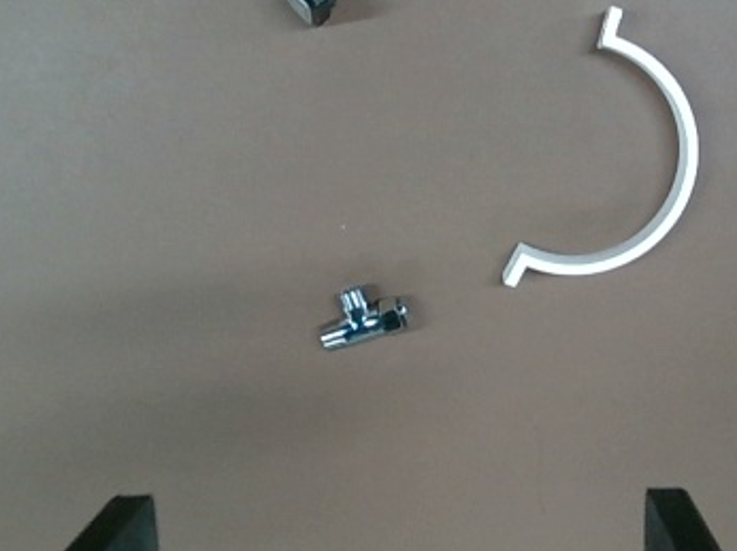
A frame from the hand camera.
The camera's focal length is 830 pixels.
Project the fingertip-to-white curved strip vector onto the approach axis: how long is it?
Around 0.383 m.

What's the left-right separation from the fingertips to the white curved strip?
Right: 0.057 m.

